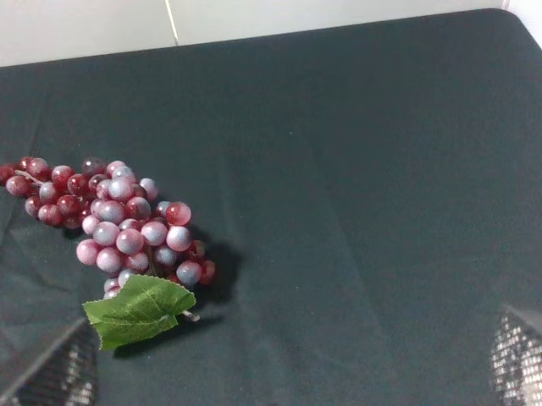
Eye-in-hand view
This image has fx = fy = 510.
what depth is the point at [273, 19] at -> 25.0 inches.
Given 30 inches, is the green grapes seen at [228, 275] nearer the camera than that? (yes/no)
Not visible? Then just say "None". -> None
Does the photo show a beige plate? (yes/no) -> No.
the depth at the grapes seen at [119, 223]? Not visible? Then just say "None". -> 15.9 inches.
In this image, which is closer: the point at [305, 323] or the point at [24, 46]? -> The point at [305, 323].
